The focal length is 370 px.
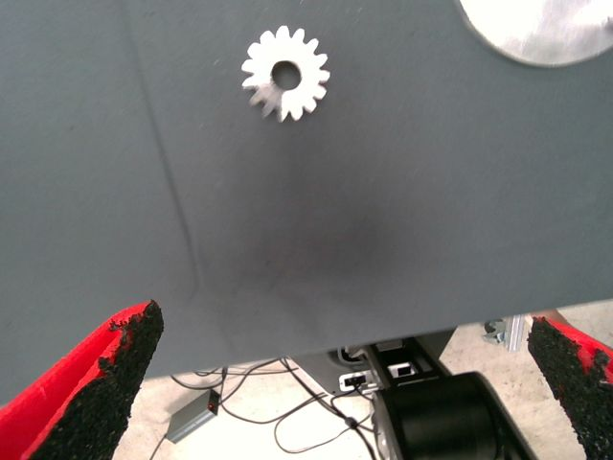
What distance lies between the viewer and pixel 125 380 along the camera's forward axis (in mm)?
77

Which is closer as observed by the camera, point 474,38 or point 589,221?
point 474,38

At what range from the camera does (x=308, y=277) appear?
24.9 cm

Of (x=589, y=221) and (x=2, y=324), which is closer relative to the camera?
(x=2, y=324)

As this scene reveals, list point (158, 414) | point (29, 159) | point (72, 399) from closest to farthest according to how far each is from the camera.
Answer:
point (72, 399), point (29, 159), point (158, 414)

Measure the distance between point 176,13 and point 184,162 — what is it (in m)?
0.07

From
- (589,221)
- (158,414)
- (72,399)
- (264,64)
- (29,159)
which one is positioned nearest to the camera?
(72,399)

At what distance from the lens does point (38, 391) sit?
0.207 feet

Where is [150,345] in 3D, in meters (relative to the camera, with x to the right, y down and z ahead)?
(-0.039, 0.027, 0.089)

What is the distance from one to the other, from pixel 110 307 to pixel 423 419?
44.3cm

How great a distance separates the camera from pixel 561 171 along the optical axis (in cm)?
24.0

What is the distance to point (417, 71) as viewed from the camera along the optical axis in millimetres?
206

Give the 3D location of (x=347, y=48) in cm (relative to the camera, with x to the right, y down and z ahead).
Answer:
(1.8, -9.9, 19.8)

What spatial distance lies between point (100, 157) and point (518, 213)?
0.859 ft

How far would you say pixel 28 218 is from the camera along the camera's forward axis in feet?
0.70

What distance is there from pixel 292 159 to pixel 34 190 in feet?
0.48

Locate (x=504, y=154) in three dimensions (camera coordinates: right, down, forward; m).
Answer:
(0.120, -0.049, 0.232)

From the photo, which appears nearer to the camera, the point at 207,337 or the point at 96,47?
the point at 96,47

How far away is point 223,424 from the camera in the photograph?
149.0 cm

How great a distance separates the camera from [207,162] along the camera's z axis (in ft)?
0.70

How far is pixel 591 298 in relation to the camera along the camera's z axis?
0.935ft

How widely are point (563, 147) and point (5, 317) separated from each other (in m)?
0.37

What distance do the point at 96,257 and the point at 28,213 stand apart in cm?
4.3
